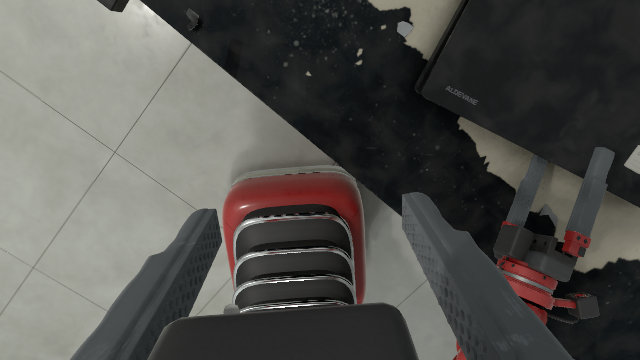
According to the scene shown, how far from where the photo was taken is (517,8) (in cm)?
43.5

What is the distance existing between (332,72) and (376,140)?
4.34 inches

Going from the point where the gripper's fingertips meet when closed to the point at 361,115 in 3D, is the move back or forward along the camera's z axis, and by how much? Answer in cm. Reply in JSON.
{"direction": "forward", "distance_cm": 34.2}

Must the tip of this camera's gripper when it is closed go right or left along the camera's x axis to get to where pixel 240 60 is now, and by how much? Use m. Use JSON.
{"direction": "left", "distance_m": 0.098}

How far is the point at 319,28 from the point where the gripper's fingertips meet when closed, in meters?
0.367

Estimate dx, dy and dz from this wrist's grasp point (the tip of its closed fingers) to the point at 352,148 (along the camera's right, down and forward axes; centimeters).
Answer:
(5.0, -6.1, 35.7)

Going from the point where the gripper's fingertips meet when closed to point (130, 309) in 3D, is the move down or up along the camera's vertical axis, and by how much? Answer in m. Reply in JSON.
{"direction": "down", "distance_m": 0.018}

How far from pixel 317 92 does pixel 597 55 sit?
343 mm

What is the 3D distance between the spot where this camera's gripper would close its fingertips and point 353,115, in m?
0.360

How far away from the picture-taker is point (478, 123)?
47.0 cm

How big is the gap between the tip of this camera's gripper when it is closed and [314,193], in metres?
0.951

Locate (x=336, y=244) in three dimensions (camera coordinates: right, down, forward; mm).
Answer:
(48, 186, 1086)

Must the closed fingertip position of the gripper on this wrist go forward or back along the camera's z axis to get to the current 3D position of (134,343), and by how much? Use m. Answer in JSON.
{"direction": "back", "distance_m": 0.077}

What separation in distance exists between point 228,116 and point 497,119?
3.136 ft

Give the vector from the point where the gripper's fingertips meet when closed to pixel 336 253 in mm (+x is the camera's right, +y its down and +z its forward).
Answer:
(50, 189, 887)

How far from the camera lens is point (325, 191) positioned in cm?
112.2

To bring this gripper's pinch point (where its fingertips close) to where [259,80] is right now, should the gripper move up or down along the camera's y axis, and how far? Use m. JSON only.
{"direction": "up", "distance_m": 0.147}

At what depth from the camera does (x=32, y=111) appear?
123.8 centimetres

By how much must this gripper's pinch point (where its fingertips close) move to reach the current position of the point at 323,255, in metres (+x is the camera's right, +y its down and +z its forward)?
(0.014, 0.194, 0.882)

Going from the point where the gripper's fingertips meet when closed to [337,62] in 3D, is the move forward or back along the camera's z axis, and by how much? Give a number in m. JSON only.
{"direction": "forward", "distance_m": 0.318}
